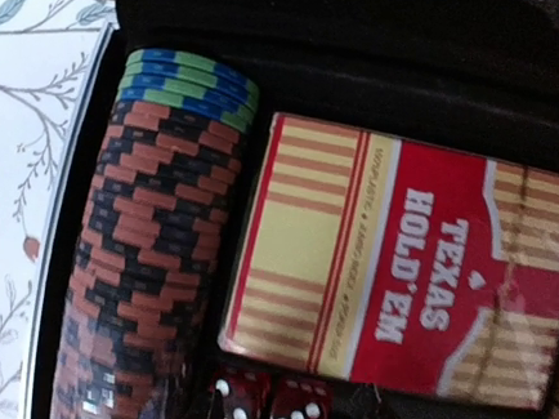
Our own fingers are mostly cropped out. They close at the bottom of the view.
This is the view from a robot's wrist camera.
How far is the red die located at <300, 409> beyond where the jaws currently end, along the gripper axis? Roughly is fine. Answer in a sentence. The approach depth from the fingertips to the red die located at <300, 409> is about 0.01 meters.
